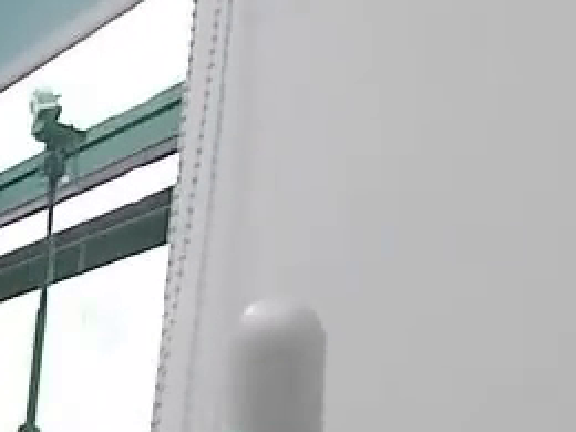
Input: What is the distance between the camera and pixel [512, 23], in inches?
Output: 25.0
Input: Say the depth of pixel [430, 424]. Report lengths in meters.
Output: 0.567
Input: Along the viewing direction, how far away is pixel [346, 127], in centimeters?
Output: 69.9
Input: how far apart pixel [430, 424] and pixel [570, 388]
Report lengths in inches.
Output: 3.5
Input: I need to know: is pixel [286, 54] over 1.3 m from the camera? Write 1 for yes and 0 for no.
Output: 0
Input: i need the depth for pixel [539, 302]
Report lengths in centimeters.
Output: 55.0
